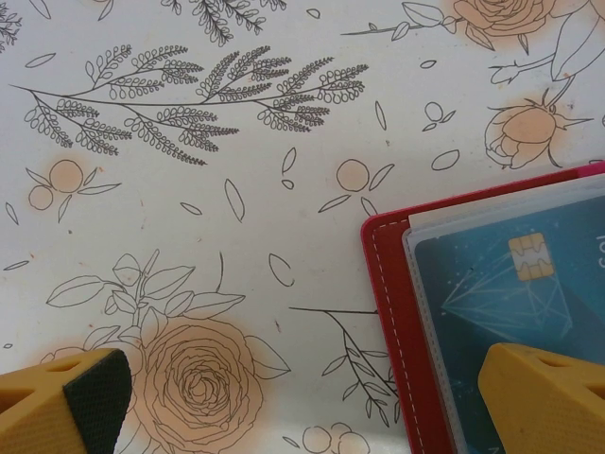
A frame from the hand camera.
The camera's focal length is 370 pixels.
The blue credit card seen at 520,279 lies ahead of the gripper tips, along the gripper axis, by 0.5 in.
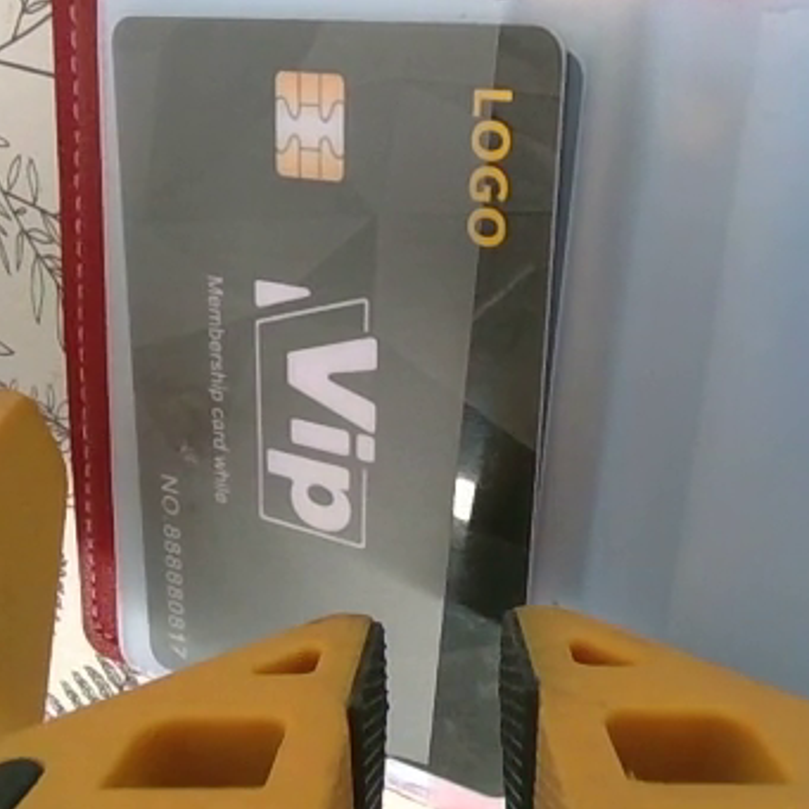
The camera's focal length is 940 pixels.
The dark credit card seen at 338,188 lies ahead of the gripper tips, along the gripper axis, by 1.0 in.
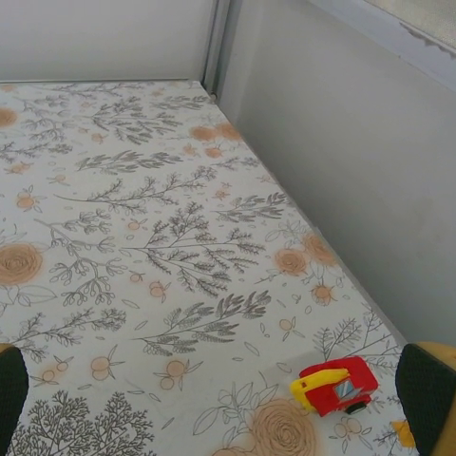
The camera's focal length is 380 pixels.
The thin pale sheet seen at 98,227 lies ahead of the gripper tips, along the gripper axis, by 8.4 in.
